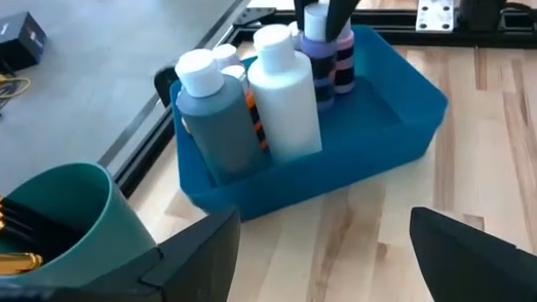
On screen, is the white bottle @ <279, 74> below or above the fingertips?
above
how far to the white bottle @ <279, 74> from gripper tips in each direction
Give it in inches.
left by 0.9 inches, then up by 1.3 inches, then forward by 6.0 inches
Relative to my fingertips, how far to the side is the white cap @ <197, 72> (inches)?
left by 3.0 inches
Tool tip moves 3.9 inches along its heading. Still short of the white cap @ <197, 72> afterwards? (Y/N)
Y
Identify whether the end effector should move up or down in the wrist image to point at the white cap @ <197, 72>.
up
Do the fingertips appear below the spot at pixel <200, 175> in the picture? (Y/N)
Y
